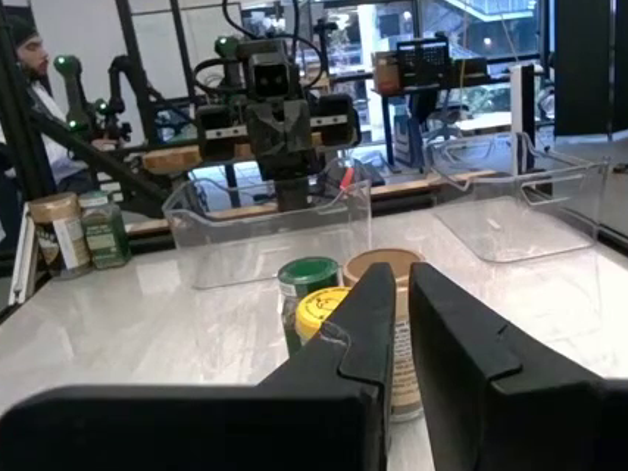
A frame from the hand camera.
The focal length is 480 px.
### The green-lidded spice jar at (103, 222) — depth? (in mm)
664 millimeters

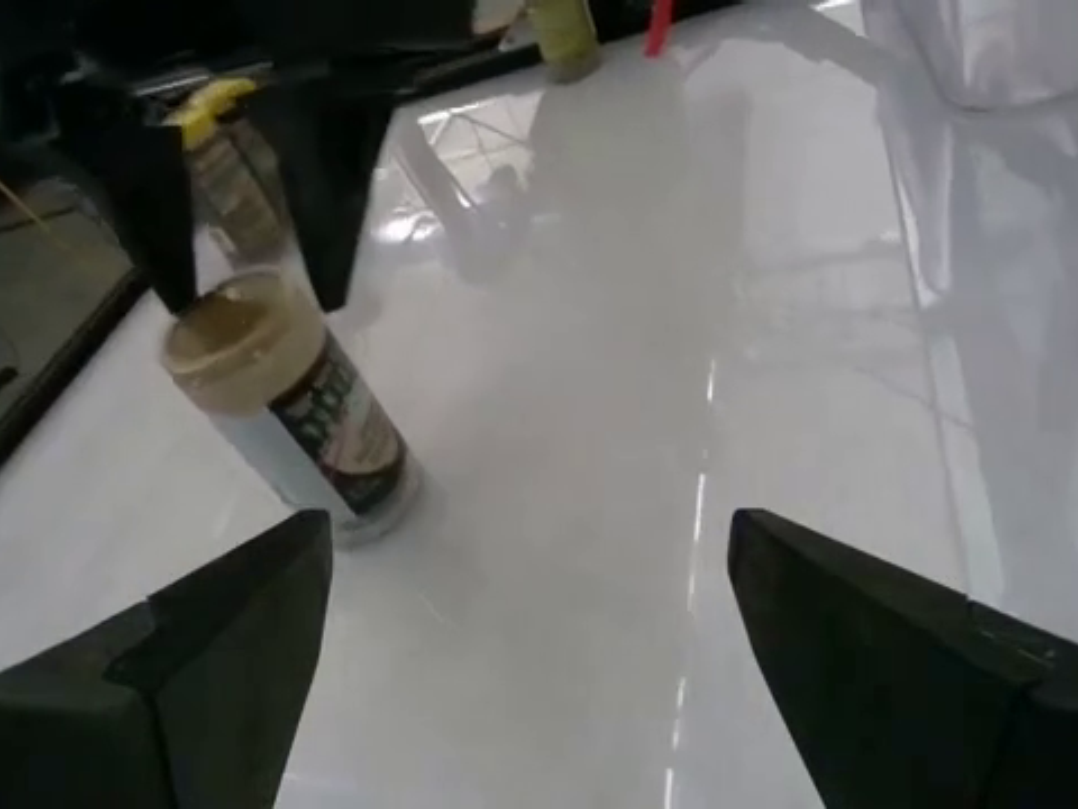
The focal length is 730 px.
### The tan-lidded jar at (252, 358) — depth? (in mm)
252 millimeters

